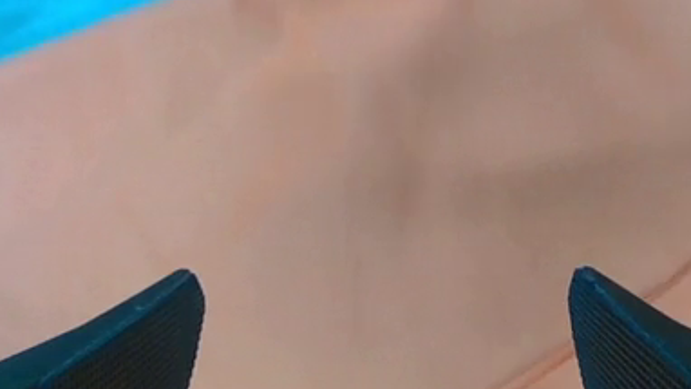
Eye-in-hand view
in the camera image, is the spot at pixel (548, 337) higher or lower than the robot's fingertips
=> lower
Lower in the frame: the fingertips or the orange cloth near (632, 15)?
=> the fingertips
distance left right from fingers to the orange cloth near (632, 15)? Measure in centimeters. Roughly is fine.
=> right by 8
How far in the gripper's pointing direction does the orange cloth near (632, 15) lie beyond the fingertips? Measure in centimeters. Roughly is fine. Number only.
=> 10
